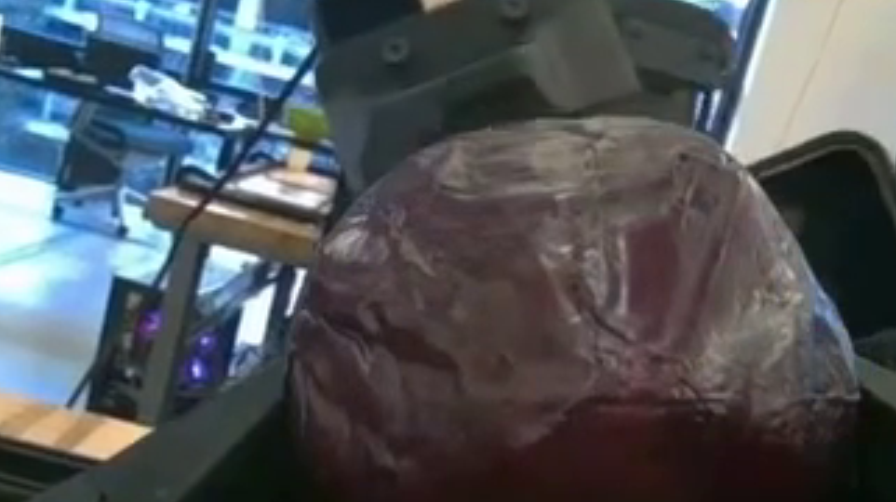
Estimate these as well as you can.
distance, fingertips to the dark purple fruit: 0.033m
